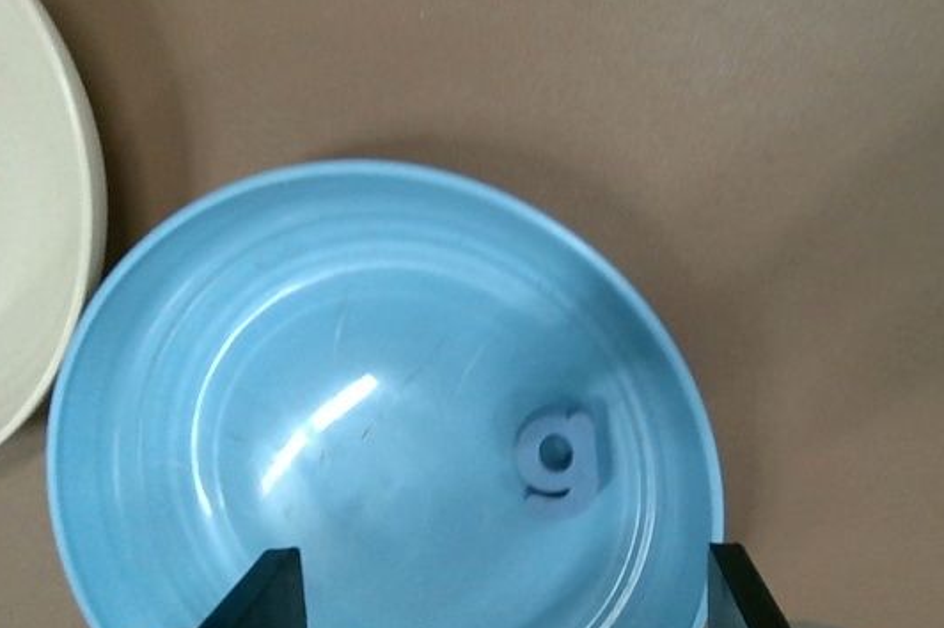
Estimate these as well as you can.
Query: Tell me how far the end effector's fingertips are from the blue plate at <300, 357>.
Result: 0.096 metres
